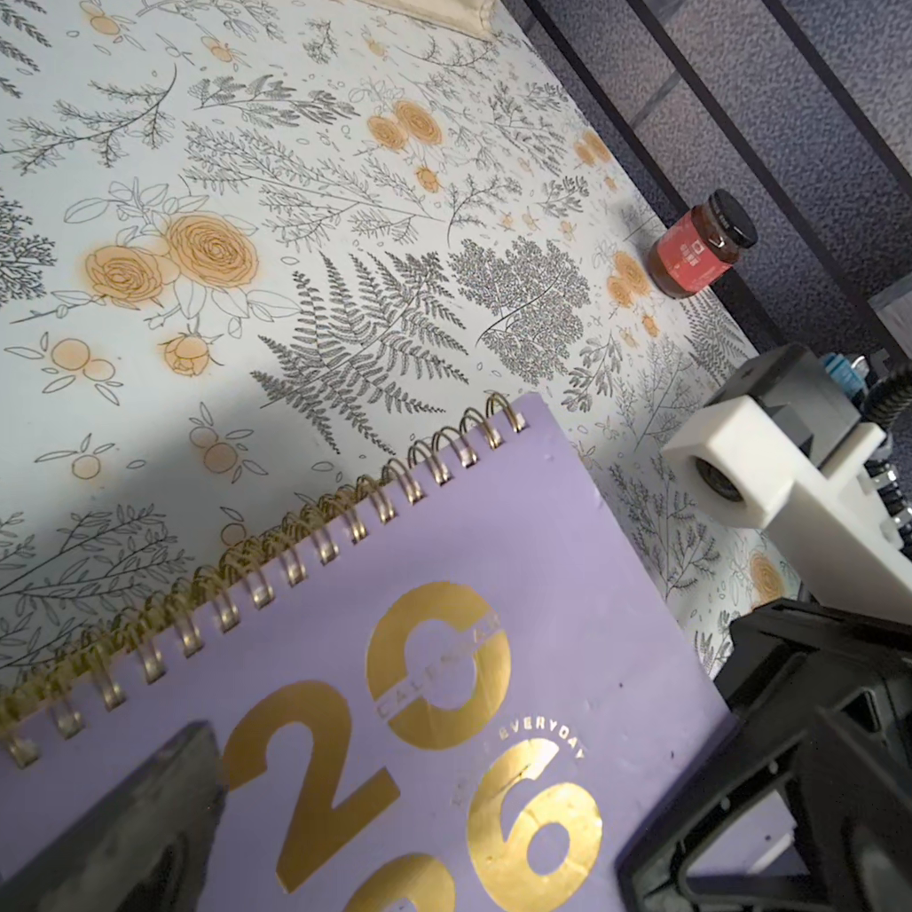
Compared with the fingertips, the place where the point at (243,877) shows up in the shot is lower.
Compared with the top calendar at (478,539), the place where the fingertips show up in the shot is lower.
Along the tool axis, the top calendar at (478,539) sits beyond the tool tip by 6.7 centimetres.
